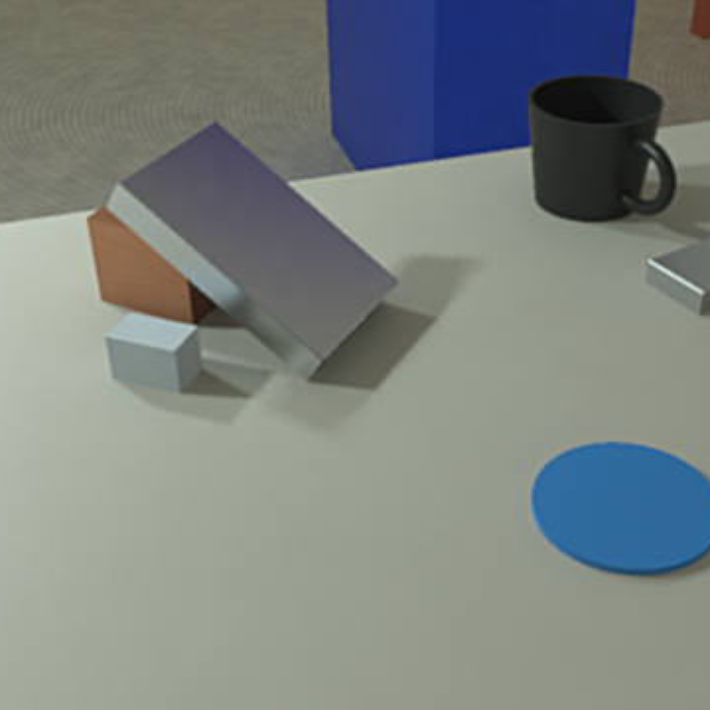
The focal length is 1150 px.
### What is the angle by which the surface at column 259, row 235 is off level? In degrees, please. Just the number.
33

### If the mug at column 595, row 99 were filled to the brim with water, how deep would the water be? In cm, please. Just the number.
6.8

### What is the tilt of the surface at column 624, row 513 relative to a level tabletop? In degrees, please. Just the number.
0

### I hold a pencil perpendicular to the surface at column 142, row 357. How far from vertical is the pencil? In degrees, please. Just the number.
90

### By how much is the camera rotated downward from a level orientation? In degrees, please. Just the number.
35

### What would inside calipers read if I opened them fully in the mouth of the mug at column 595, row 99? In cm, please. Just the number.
8.1

